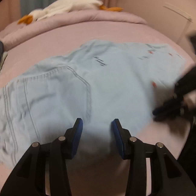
- From where the camera sits, does the spot at (x=68, y=150) lie nearer than the pink quilt @ (x=69, y=22)? Return a boolean.
- True
- Work out how far the pink bed sheet @ (x=129, y=33) is from the camera's viewpoint.
- It's roughly 34.9 cm from the lens.
- Is the separation between the spot at (x=62, y=165) and the camera under 10 cm? Return a boolean.
- True
- From the camera, how far is the spot at (x=73, y=45)?
- Roughly 23.1 cm.
